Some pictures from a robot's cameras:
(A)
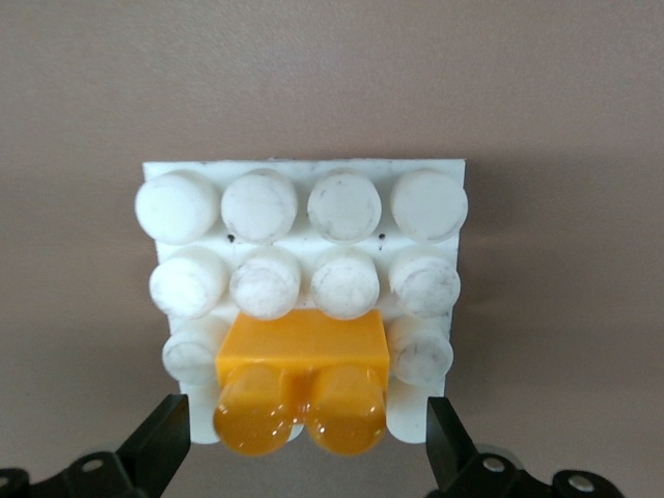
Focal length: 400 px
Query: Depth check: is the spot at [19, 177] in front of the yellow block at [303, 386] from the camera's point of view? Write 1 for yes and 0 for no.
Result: 0
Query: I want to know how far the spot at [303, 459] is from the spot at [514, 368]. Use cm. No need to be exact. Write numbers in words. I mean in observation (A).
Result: thirteen centimetres
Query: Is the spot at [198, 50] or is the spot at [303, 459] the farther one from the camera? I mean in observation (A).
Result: the spot at [303, 459]
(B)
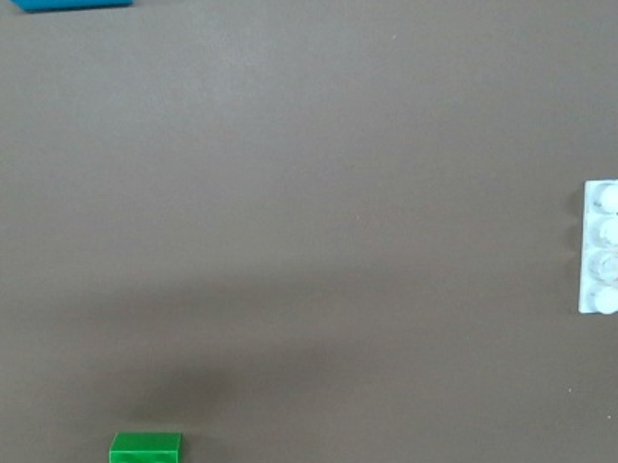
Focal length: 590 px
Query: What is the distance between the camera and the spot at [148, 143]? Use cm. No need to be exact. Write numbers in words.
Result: fifty-two centimetres
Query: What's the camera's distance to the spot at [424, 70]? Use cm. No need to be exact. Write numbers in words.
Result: fifty-five centimetres
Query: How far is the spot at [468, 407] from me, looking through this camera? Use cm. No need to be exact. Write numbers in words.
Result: sixty-one centimetres
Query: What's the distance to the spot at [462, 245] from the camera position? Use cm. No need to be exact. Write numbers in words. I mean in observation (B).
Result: fifty-eight centimetres
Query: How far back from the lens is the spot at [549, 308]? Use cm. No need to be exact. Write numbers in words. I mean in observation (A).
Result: eighteen centimetres
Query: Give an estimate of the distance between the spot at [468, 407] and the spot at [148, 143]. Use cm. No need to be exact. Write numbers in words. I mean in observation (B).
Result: forty-one centimetres
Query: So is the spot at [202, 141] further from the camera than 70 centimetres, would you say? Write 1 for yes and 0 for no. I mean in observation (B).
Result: 0
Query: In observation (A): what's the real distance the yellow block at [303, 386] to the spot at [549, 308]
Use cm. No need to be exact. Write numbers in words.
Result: twelve centimetres
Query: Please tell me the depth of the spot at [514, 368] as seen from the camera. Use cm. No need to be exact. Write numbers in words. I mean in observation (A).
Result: twenty centimetres
